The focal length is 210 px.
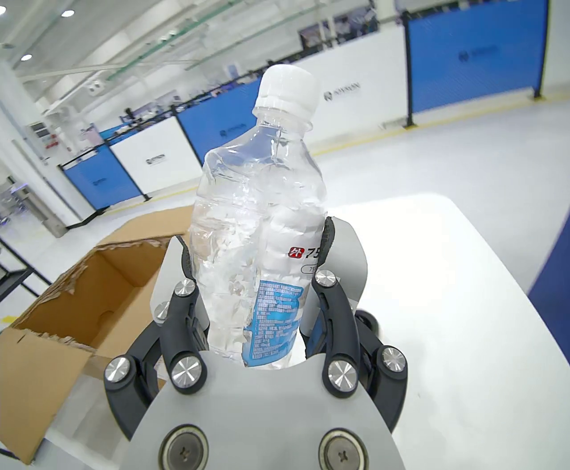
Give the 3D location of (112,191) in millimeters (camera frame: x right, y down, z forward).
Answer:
(-2770, -719, 3858)

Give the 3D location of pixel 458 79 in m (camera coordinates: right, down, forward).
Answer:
(2.092, -1.640, 2.024)

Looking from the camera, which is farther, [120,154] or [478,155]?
[120,154]

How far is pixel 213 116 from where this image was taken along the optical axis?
9.272 feet

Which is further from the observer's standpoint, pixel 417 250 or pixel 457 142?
pixel 457 142

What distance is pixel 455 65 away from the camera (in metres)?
1.962

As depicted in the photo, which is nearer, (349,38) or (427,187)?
(427,187)

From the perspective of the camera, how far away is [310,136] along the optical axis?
272.2 centimetres

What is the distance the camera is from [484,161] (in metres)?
1.476

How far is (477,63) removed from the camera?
1.897m

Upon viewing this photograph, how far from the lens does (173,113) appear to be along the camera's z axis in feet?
9.552

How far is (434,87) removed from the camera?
212.1cm

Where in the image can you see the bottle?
(259, 210)

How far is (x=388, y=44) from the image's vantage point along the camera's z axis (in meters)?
2.004

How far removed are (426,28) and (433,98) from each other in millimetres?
687

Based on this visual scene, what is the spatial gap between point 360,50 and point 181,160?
2.762 metres

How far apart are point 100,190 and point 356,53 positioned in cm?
449.3

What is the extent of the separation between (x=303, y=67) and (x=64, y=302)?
2.831m
